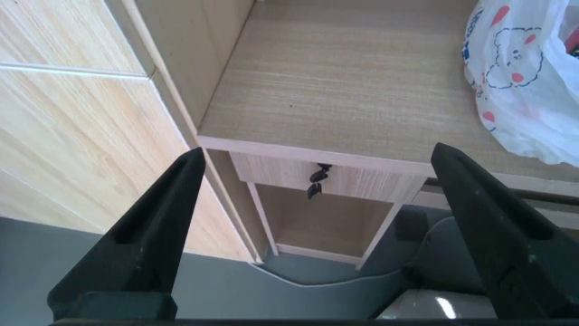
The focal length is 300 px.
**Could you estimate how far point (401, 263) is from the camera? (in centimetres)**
99.6cm.

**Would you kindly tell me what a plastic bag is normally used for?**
A plastic bag is normally used for carrying or holding items.

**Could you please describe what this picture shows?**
Two black gripper fingers reach towards a light wooden piece of furniture with a small dark handle on its front, with a patterned white plastic bag on top and a grey floor below.

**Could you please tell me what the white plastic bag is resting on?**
The white plastic bag is resting on a light wooden surface.

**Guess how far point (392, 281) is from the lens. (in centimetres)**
96.8cm.

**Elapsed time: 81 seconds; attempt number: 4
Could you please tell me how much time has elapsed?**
81 seconds

